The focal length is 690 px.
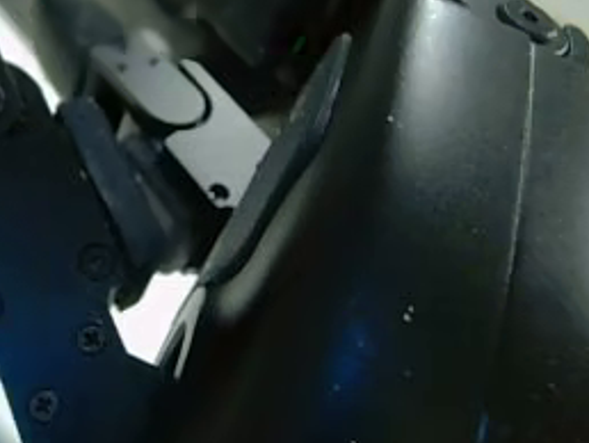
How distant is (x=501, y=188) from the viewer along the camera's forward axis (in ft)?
0.223

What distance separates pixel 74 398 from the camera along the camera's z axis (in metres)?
0.068

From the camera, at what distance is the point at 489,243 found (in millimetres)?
65

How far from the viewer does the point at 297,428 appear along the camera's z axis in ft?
0.182

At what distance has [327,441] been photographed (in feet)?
0.181

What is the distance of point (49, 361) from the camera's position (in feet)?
0.223

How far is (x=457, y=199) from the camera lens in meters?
0.065

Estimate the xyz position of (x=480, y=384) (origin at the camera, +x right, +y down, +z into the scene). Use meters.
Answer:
(0.014, 0.013, 0.060)

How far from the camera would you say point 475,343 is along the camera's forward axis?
6.1 cm

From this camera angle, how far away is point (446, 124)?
0.069 meters
